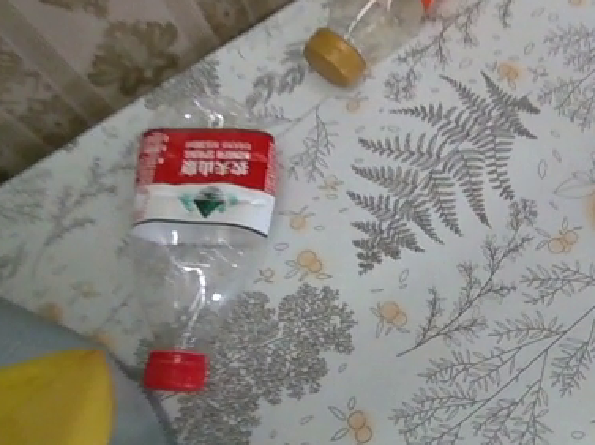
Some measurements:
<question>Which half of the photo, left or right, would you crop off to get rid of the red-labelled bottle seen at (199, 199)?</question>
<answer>Left</answer>
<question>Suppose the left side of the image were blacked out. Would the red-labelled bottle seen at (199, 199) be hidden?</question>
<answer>Yes</answer>
